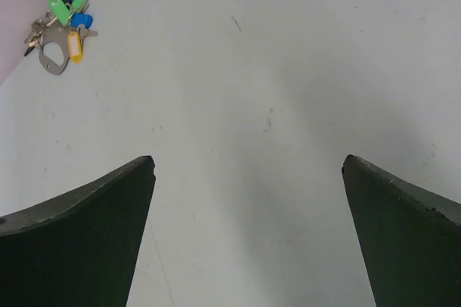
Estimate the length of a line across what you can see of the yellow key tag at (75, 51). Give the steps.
Actual size ≈ 4.8 cm
Edge pixels: (74, 31), (76, 62)
Size in the image = sqrt((76 - 74)^2 + (62 - 31)^2) = 31 px
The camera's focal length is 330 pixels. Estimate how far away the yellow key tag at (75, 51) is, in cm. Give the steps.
Distance from the camera = focal length * actual size / size in the image = 330 * 4.8 / 31 = 51.1 cm
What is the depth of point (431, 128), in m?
0.217
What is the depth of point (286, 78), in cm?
28.8
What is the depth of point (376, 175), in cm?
11.6
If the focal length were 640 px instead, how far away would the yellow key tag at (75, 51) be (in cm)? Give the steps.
Distance from the camera = focal length * actual size / size in the image = 640 * 4.8 / 31 = 99.1 cm
